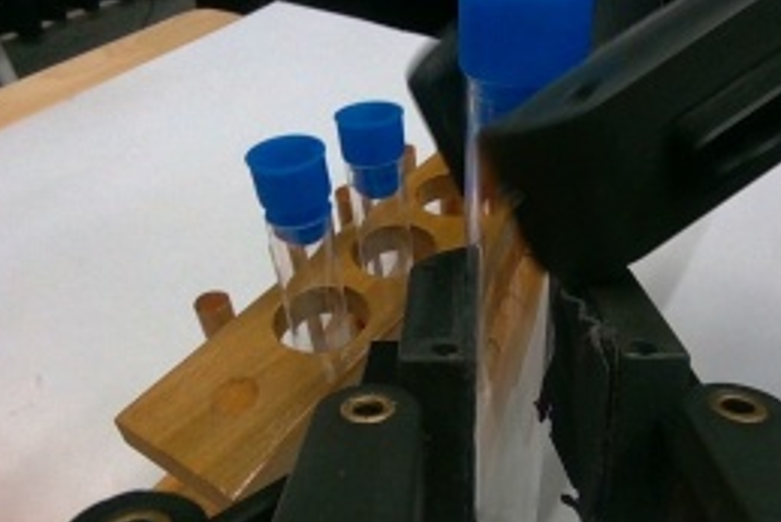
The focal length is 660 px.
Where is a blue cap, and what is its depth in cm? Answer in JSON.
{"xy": [523, 25], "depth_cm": 6.4}
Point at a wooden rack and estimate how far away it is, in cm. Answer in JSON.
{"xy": [248, 405], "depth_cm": 13.7}
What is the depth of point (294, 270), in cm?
14.6
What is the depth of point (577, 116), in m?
0.07
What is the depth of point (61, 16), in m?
2.07
